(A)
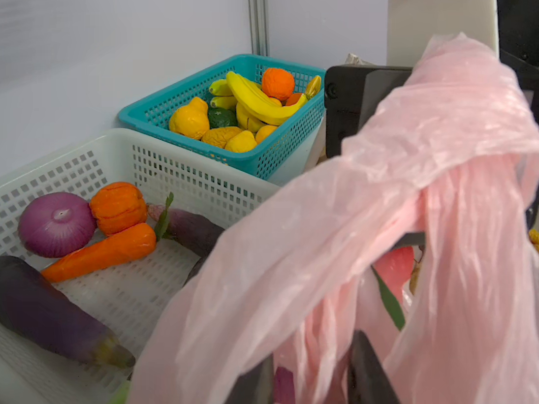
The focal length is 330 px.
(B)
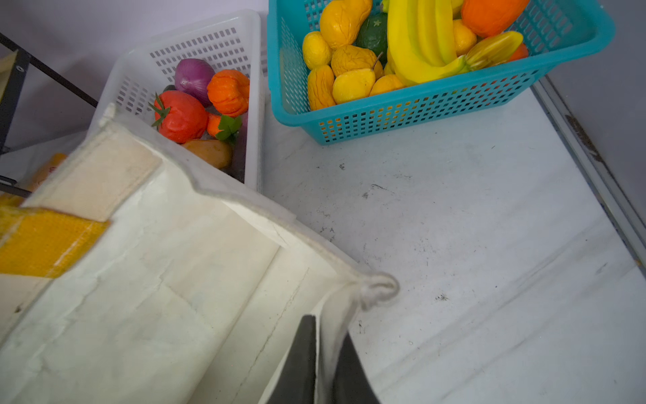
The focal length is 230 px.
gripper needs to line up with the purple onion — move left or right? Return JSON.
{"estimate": "left"}
